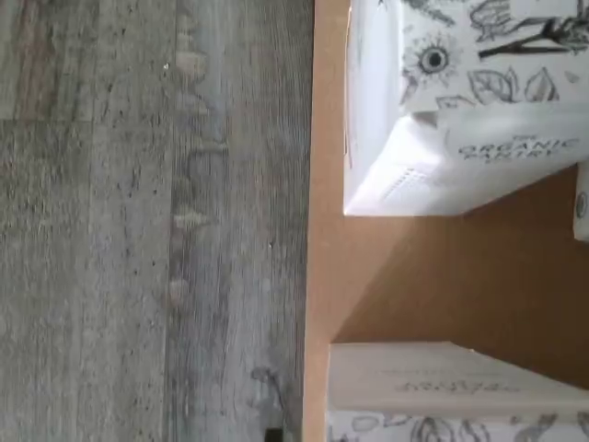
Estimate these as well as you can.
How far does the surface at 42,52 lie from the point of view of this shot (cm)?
About 38.6 centimeters.
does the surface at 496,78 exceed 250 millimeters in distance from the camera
Nope.
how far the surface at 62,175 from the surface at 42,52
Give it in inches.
The distance is about 3.4 inches.
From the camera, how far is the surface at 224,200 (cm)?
It's 37.9 centimeters away.
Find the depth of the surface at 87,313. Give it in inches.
Looks like 14.5 inches.
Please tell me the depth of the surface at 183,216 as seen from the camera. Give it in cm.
The depth is 37.7 centimeters.
